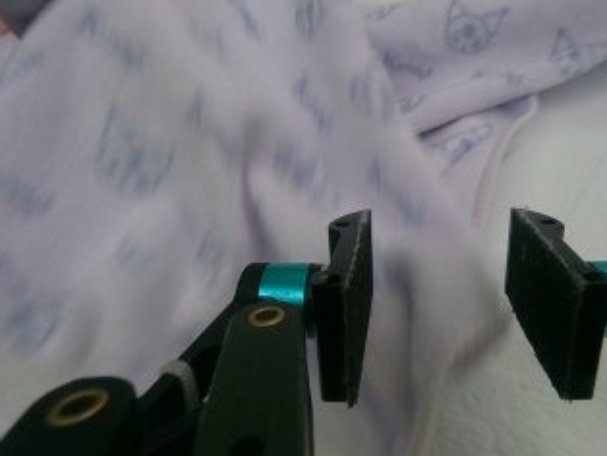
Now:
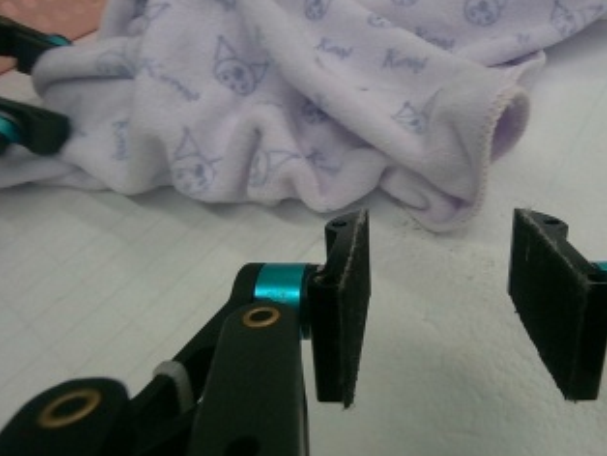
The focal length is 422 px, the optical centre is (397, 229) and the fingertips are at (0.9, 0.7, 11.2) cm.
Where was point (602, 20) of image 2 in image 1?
out of view
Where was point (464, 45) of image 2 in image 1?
[445, 76]
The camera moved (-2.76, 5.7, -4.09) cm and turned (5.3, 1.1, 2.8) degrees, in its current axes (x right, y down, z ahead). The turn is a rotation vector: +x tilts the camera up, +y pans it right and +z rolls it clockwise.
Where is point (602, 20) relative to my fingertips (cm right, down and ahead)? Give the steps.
In image 1: out of view, so can't triangulate
Estimated depth ≈ 28.2 cm
Right of the camera ≈ 13.8 cm
Down from the camera ≈ -14.1 cm
Offset = (right, down, depth) - fingertips = (13.8, -14.1, 28.2) - (0.9, 0.7, 11.2) = (12.9, -14.8, 17.0) cm
Would closing now pinch that exact spot? no
